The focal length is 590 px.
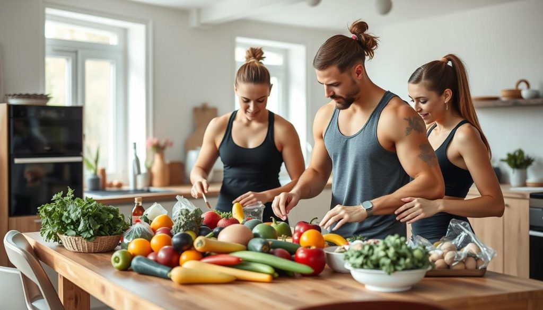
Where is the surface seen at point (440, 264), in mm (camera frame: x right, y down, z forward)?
(477, 310, 1661)

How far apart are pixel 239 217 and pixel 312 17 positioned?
3783 millimetres

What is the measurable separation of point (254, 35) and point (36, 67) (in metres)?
2.18

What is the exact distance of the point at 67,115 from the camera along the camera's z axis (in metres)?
4.23

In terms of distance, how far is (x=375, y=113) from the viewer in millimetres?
2172

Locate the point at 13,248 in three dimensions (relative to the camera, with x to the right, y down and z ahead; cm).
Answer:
(-90, 33, 206)

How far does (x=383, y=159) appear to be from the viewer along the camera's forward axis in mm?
2186

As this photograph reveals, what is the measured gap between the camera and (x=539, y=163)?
501 cm

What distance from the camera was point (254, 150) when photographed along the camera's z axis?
9.88 ft

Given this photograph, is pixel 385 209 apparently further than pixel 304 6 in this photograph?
No

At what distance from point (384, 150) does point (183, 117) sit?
3454mm

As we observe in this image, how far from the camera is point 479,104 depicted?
17.0 feet

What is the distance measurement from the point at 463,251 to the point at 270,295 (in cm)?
60

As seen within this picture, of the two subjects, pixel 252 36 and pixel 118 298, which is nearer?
pixel 118 298

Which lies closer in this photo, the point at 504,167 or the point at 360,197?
the point at 360,197

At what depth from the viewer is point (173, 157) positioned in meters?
5.36

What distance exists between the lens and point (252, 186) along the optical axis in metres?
3.04

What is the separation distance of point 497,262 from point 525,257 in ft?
0.83

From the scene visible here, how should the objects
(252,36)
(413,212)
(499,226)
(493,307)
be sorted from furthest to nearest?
(252,36), (499,226), (413,212), (493,307)

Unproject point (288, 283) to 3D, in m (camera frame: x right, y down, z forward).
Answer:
(0.05, 0.35, 1.60)

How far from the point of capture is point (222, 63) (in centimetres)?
559

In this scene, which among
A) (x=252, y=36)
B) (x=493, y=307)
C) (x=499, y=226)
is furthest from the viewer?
(x=252, y=36)

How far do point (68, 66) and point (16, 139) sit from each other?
3.74 ft
